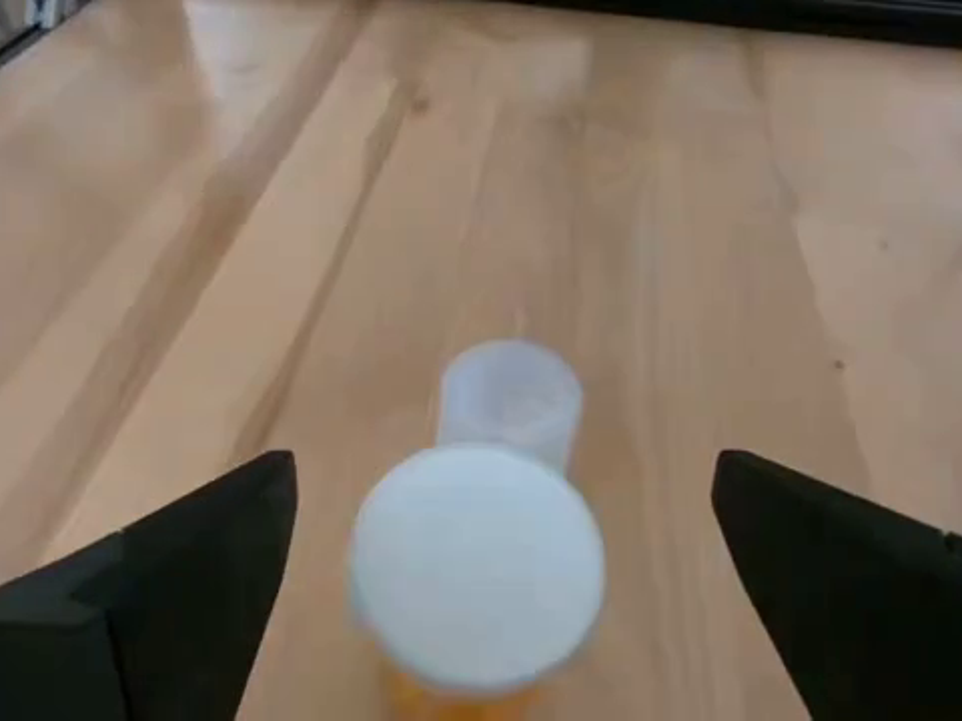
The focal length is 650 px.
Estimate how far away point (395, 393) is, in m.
0.217
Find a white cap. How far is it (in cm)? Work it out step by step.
Location: (475, 543)
Endpoints: (349, 569), (604, 569)
Apparent size = 604 - 349 = 255 px
True size ~ 4.4 cm
Distance = focal length * true size / apparent size = 650 * 4.4 / 255 = 11.2 cm
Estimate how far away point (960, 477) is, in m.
0.202
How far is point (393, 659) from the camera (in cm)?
10.4
